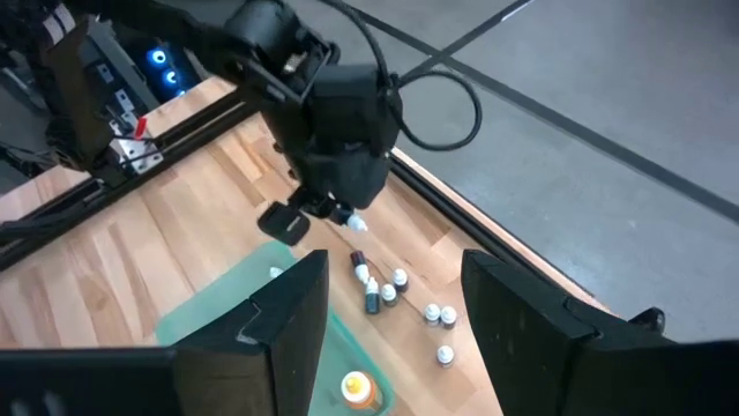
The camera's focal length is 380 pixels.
sensor-to-point column 656, row 265 distance: 4.3ft
deeper object, point column 659, row 168 vs point column 95, row 164: point column 659, row 168
proximity winner point column 733, row 289 vs point column 128, row 341: point column 128, row 341
which nearer point column 20, row 250 or point column 599, row 23: point column 20, row 250
3D dist point column 128, row 341 to point column 656, row 265: 5.2ft
